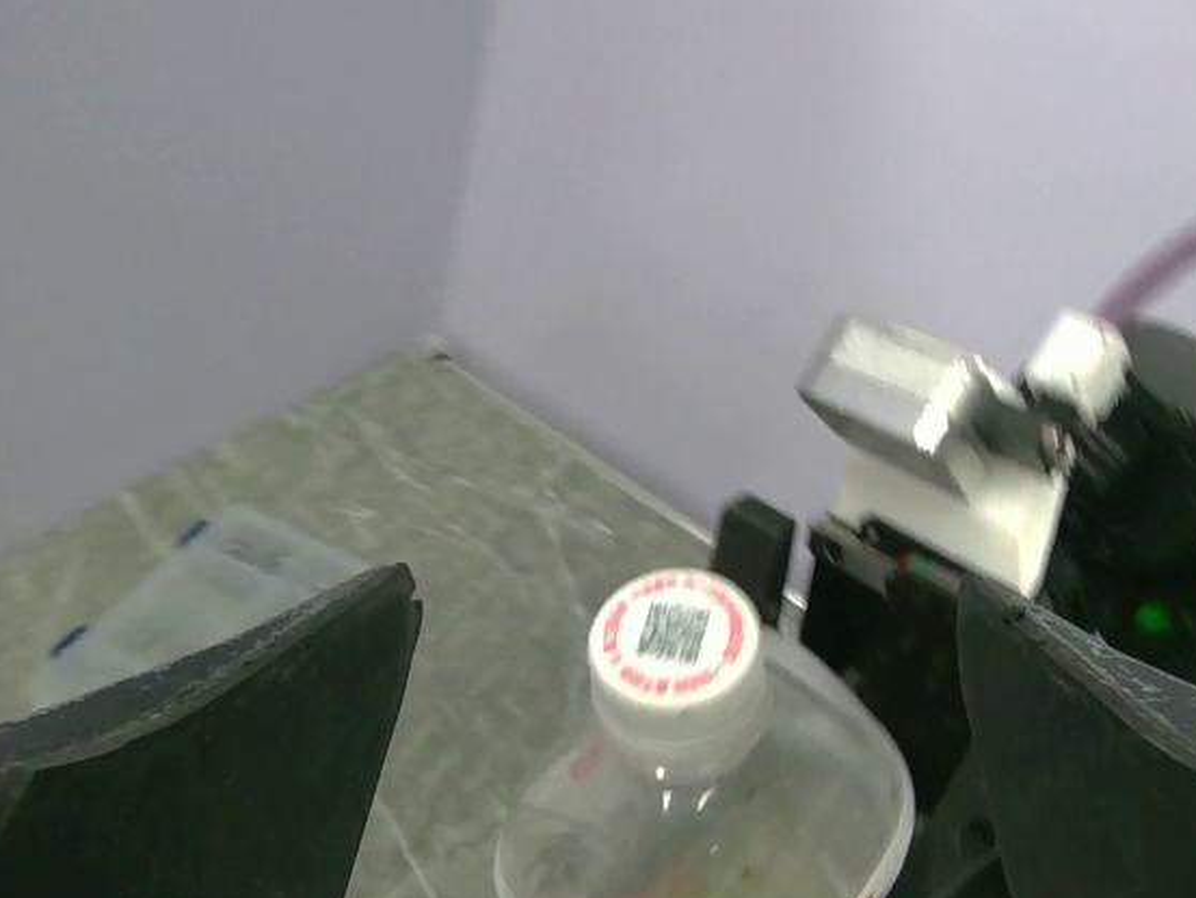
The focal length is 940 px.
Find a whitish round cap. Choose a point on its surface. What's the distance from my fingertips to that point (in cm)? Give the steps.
Where the fingertips would meet: at (683, 592), depth ≈ 14.9 cm
Whitish round cap: at (675, 628), depth ≈ 15.7 cm
Ahead = object depth − fingertip depth = 15.7 − 14.9 = 0.8 cm
Right of the fingertips ≈ -0.2 cm
Down from the fingertips ≈ 0.7 cm
Straight-line distance = √(ahead² + right² + down²) = √(0.8² + (-0.2)² + 0.7²) = 1.1 cm
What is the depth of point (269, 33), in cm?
64.4
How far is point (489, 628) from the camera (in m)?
0.778
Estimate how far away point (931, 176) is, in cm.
71.9
